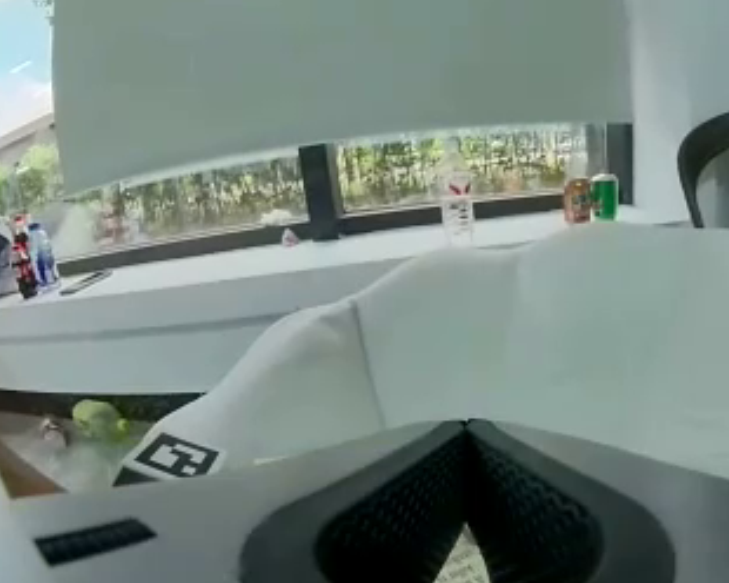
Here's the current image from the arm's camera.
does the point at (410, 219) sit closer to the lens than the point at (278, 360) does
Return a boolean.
False
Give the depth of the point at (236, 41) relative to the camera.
801mm
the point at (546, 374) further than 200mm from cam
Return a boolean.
True
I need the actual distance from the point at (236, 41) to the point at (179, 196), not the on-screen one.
519mm
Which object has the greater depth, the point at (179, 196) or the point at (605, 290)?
The point at (179, 196)
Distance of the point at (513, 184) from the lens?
998mm
